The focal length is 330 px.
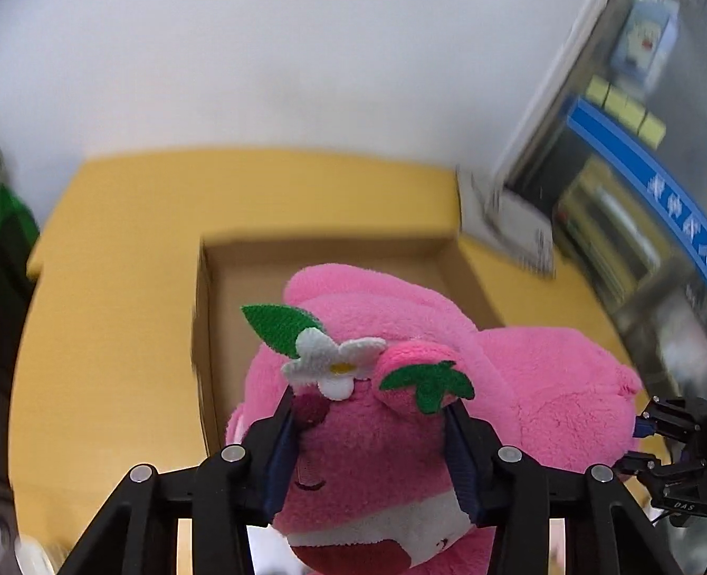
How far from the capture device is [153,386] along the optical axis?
358mm

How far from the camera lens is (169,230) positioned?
534 mm

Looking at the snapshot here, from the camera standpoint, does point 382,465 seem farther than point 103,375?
No

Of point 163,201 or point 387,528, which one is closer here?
point 387,528

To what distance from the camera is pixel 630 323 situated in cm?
67.4

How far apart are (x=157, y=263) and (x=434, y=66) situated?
2.615 ft

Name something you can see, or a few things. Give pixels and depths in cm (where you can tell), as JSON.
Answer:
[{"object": "big pink plush bear", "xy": [533, 395]}, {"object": "open cardboard box", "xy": [331, 254], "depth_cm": 53.5}, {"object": "grey folded cloth", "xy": [506, 216], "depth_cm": 78.0}, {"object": "yellow table", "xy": [111, 312], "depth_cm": 40.1}]

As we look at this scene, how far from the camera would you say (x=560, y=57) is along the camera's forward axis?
0.67m

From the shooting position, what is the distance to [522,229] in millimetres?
776

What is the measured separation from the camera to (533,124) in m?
0.87

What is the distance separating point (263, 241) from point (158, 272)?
0.629 ft

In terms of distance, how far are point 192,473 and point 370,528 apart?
6.1cm

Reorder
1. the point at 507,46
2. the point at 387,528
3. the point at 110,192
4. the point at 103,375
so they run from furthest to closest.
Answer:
the point at 507,46 > the point at 110,192 > the point at 103,375 > the point at 387,528

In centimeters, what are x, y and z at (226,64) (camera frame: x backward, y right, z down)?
(-58.5, -30.3, -52.4)

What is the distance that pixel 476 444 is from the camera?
0.08 metres

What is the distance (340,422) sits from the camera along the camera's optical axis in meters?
0.10

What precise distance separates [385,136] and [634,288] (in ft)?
2.77

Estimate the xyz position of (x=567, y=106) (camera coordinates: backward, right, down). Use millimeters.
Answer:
(-779, 696, -619)
